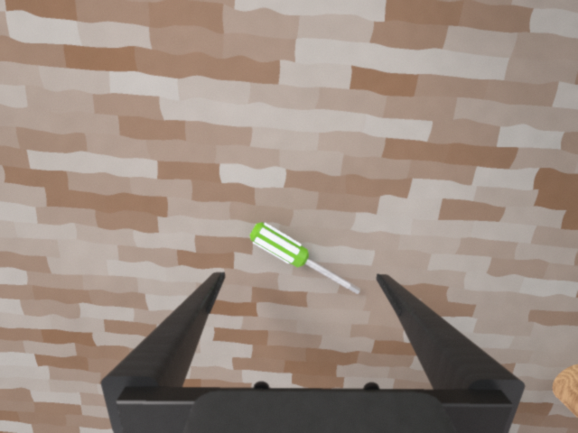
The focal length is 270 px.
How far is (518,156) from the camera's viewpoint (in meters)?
0.201

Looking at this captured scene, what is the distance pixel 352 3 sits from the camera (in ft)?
0.579

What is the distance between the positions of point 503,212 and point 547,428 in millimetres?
239

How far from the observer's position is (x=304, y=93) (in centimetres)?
19.1

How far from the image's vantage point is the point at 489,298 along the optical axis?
23.4 centimetres

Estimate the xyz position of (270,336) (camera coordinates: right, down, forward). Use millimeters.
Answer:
(-17, 107, 246)

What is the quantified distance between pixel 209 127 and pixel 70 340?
23.3cm

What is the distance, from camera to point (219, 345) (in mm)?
250

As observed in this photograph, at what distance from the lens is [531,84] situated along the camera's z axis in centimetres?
18.8

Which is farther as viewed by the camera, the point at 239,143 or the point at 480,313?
the point at 480,313

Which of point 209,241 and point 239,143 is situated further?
point 209,241

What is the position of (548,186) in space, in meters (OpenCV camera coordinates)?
(0.196, -0.023, 0.207)

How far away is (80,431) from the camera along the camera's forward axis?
28.0 centimetres

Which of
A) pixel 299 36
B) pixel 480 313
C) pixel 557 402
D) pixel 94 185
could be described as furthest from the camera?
pixel 557 402

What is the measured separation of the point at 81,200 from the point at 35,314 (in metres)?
0.121

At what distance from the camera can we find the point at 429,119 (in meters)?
0.195

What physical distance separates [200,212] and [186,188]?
21 mm

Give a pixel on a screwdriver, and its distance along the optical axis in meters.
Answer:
(292, 252), 0.206 meters
